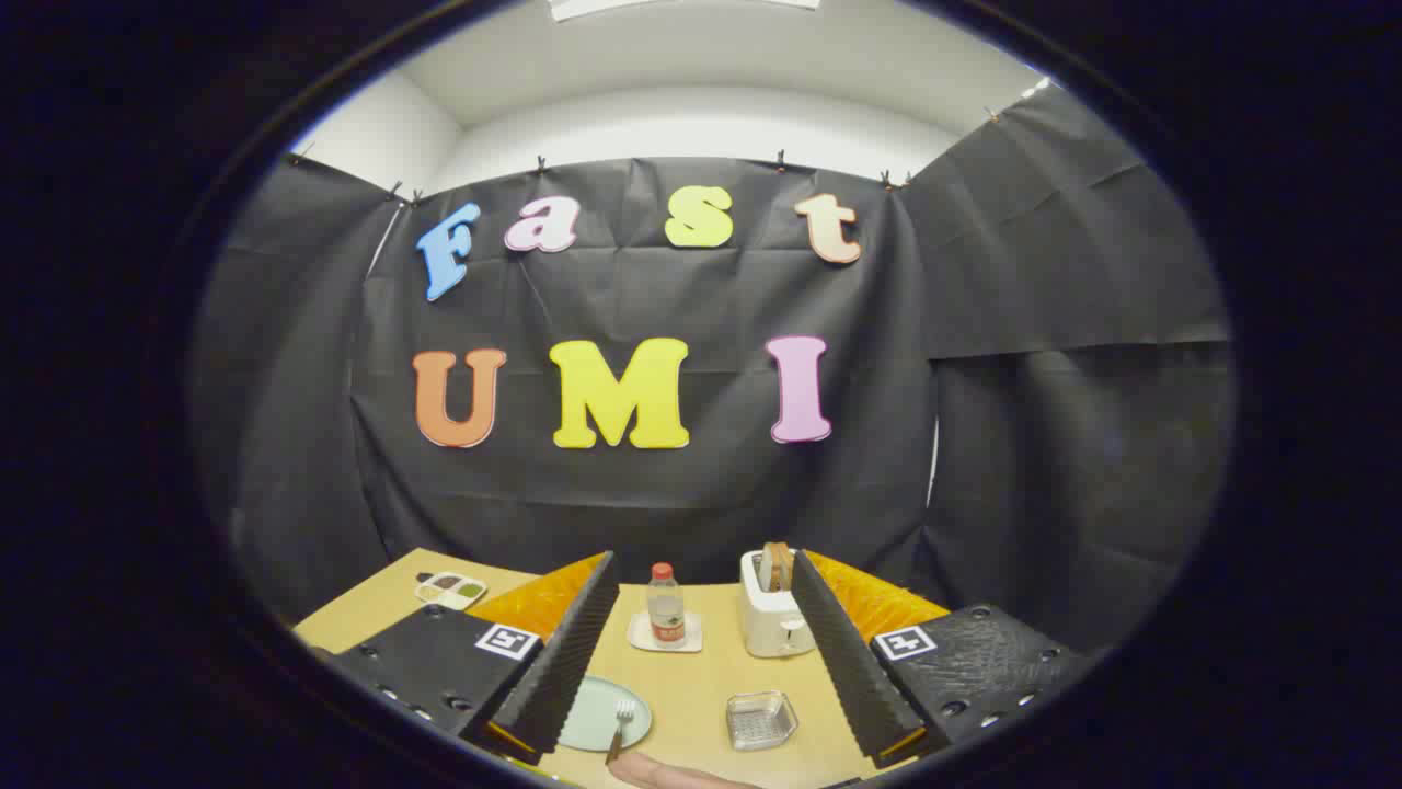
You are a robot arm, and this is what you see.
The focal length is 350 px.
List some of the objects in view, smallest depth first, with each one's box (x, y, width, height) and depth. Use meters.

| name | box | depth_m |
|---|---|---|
| white toaster | [739, 550, 76, 108] | 0.418 |
| bottle with red cap | [647, 562, 39, 86] | 0.456 |
| white tray | [628, 610, 75, 43] | 0.515 |
| bread slice | [760, 541, 33, 51] | 0.519 |
| orange letter | [413, 348, 93, 100] | 0.796 |
| blue letter | [417, 203, 64, 98] | 0.811 |
| pink letter | [504, 196, 77, 56] | 0.861 |
| yellow letter | [550, 338, 139, 110] | 0.871 |
| pink letter | [766, 335, 65, 108] | 0.880 |
| yellow letter | [665, 185, 68, 63] | 0.908 |
| orange letter | [795, 194, 66, 70] | 0.919 |

